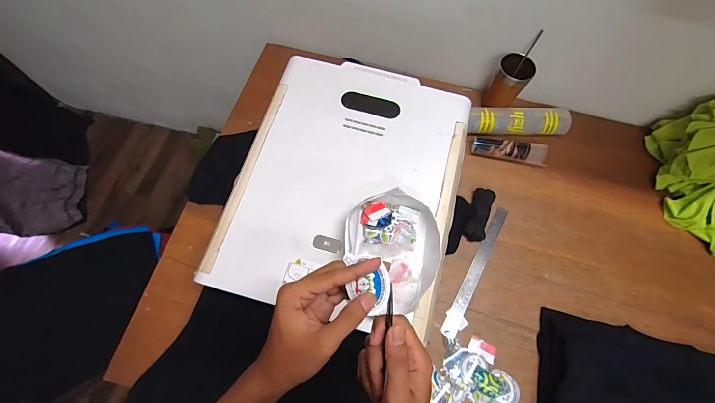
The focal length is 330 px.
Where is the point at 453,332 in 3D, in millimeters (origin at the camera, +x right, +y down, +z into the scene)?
(200, 273, 691)

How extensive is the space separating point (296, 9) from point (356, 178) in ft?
2.29

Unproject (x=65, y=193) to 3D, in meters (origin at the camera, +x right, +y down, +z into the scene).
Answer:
(-1.406, -0.037, 1.594)

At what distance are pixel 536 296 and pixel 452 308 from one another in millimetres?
191

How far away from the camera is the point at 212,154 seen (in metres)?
0.81

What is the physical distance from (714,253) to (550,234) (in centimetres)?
37.1

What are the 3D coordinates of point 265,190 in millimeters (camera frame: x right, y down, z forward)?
(-170, -20, 613)

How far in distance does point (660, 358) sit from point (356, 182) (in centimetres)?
72.2

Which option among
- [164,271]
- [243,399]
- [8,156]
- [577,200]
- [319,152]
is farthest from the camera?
[8,156]

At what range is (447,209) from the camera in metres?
0.61

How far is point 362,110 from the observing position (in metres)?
0.68

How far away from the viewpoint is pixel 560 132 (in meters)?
0.85

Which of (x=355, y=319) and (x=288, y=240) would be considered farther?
(x=288, y=240)

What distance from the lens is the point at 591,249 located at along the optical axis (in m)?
0.77

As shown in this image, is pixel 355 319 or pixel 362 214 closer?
pixel 355 319

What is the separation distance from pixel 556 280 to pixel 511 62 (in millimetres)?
522

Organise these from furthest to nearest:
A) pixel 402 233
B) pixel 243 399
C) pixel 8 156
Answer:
pixel 8 156, pixel 402 233, pixel 243 399

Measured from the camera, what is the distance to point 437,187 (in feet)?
2.06

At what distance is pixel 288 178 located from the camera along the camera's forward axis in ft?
2.04

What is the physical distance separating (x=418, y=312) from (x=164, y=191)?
5.381 ft

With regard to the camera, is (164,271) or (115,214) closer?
(164,271)

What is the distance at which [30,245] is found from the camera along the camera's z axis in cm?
153.2

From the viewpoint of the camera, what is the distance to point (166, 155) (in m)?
1.75
